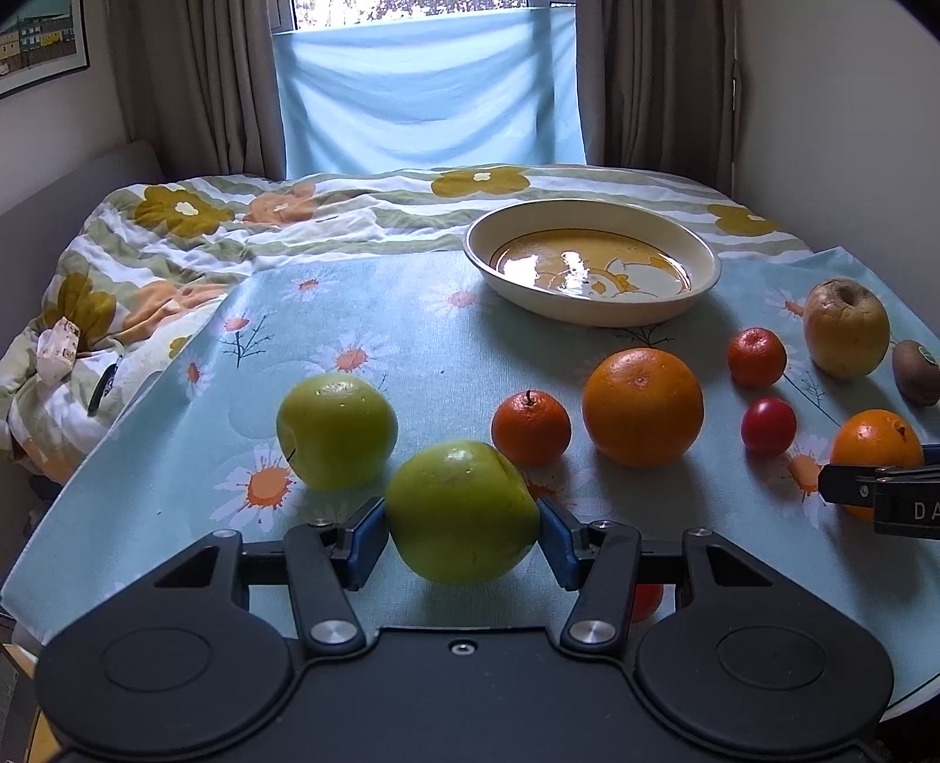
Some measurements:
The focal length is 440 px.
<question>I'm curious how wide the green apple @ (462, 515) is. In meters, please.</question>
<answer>0.046 m</answer>
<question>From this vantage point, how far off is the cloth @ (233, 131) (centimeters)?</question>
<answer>119.7 cm</answer>
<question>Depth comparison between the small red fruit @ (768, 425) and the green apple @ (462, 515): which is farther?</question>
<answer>The small red fruit</answer>
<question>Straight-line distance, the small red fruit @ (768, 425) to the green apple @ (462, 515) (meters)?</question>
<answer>0.167 m</answer>
